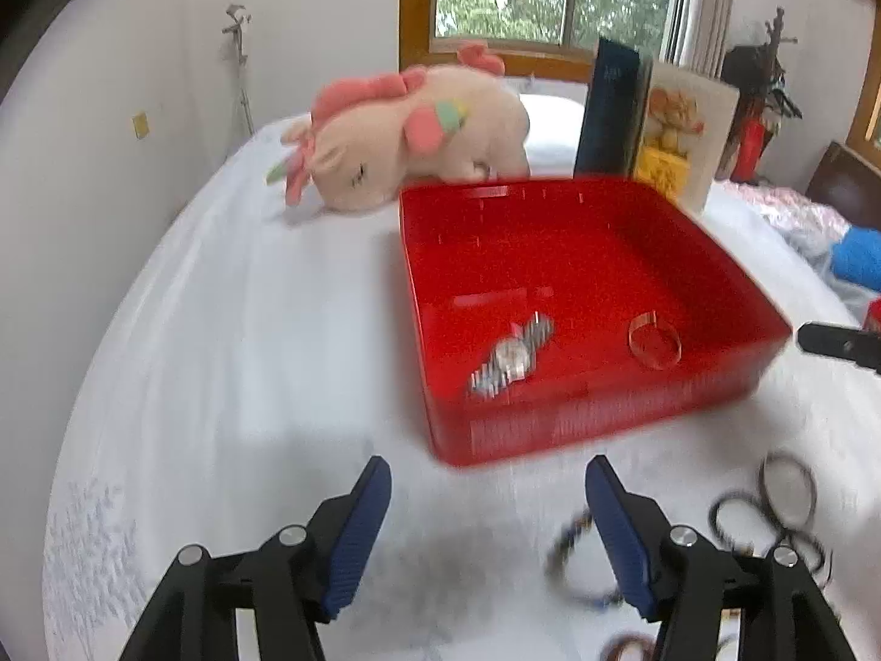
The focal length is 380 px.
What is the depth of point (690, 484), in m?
0.202
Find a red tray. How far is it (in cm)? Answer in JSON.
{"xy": [700, 263], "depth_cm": 28.4}
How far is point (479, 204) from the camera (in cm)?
32.0
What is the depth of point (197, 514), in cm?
17.3
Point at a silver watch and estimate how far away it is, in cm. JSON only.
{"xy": [511, 358], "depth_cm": 24.8}
